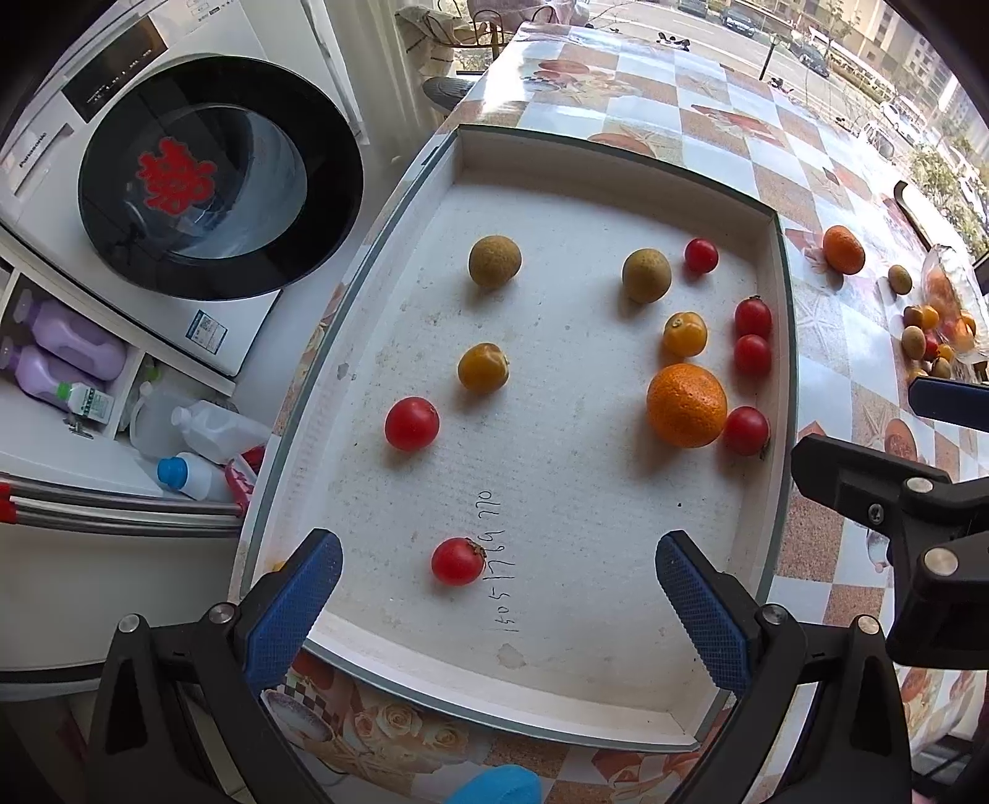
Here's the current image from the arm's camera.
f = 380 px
**Question:** To swap the orange at (x=685, y=397) and the red cherry tomato at (x=413, y=420), which way should someone at the camera slide the red cherry tomato at (x=413, y=420), right or left?
1: left 2: right
**Answer:** 2: right

**Question:** To slip past the orange at (x=685, y=397) without contact, should the gripper travel along the left or right part of the frame?
1: left 2: right
**Answer:** 1: left

**Question:** If both were equally far from the lens, would the white tray at (x=568, y=643) block less of the view behind it than the orange at (x=685, y=397)?
1: yes 2: no
**Answer:** 2: no

**Question:** If a list named the white tray at (x=568, y=643) as the compact one and the orange at (x=685, y=397) as the bulky one, would the list contain an error?
1: yes 2: no
**Answer:** 1: yes

